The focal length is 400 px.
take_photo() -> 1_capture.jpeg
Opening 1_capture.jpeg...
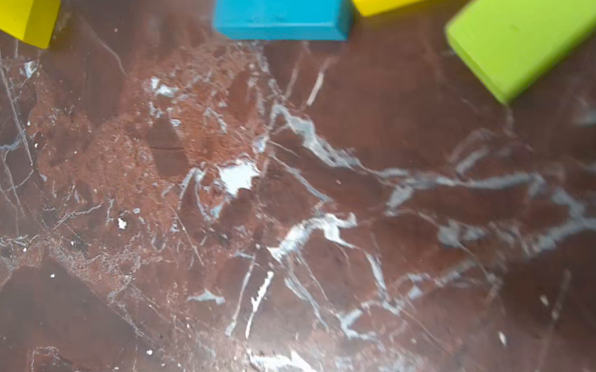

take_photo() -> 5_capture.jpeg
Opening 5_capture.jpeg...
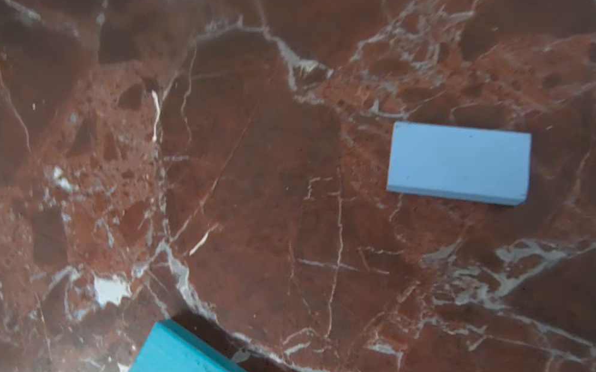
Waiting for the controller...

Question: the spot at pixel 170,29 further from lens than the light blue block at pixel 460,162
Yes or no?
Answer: Yes

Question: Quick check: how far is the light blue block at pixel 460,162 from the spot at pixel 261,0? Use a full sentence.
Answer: The distance of the light blue block at pixel 460,162 from the spot at pixel 261,0 is about 13.8 centimeters.

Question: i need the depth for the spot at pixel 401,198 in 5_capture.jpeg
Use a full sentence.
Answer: The z-distance from the camera to the spot at pixel 401,198 in 5_capture.jpeg is 19.9 centimeters.

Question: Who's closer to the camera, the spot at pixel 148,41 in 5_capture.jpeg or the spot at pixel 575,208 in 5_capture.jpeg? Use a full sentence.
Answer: Comparing the spot at pixel 148,41 in 5_capture.jpeg with the spot at pixel 575,208 in 5_capture.jpeg, the nearer to the camera is the spot at pixel 575,208 in 5_capture.jpeg.

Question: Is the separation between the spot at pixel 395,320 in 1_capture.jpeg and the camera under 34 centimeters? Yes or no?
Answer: Yes

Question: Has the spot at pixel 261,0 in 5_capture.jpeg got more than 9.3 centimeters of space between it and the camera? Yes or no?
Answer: Yes

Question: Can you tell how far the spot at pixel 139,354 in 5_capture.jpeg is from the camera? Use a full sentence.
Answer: The distance from the camera to the spot at pixel 139,354 in 5_capture.jpeg comes out to 18.8 centimeters.

